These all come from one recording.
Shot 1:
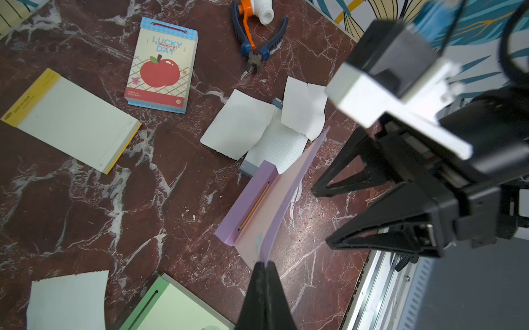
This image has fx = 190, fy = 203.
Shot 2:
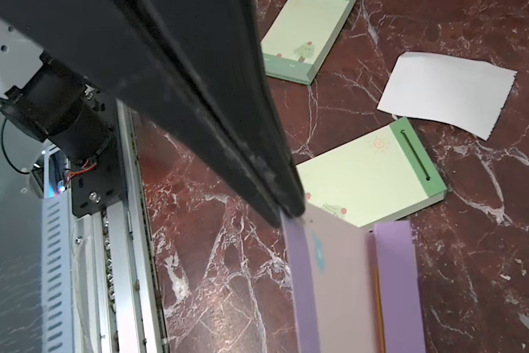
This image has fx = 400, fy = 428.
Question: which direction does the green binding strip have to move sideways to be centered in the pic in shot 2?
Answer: Left.

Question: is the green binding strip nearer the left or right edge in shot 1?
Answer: Left.

